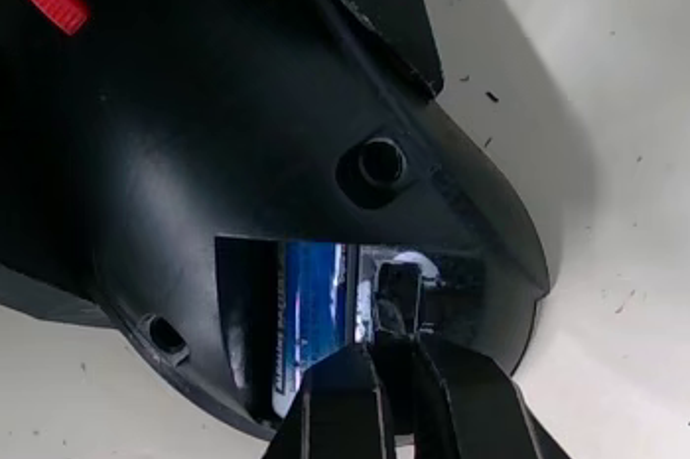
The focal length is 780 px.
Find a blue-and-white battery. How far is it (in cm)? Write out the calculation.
Location: (312, 329)
Edges: (278, 328), (351, 332)
Size in the image = sqrt((351 - 278)^2 + (332 - 328)^2) = 73 px
Physical size ≈ 1.1 cm
Distance from the camera = focal length * physical size / size in the image = 780 * 1.1 / 73 = 11.8 cm
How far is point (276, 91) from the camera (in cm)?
9.8
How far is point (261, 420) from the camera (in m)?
0.121
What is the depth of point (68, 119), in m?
0.109
